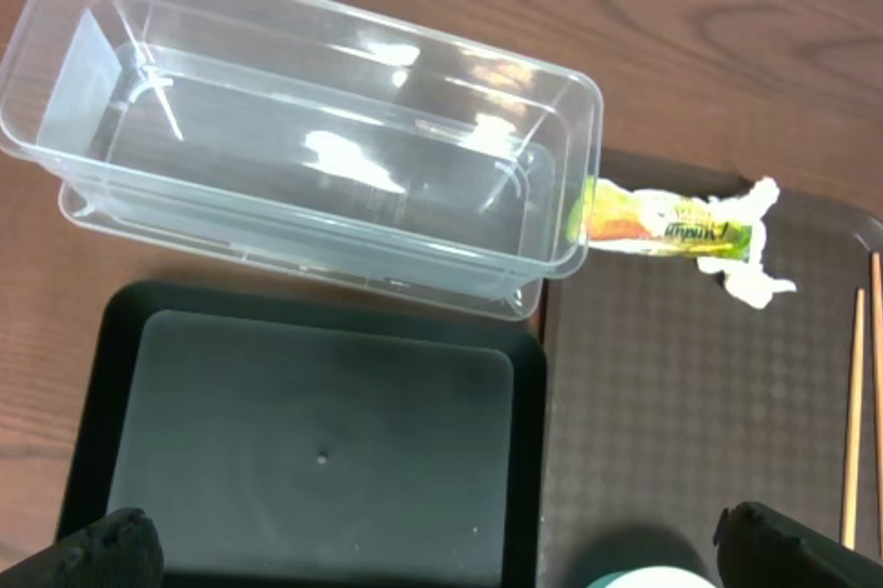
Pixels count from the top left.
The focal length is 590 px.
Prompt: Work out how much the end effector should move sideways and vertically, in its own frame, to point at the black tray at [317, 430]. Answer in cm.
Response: left by 7.5 / down by 15.6

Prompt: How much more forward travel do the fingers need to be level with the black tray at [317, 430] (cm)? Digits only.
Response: 24.5

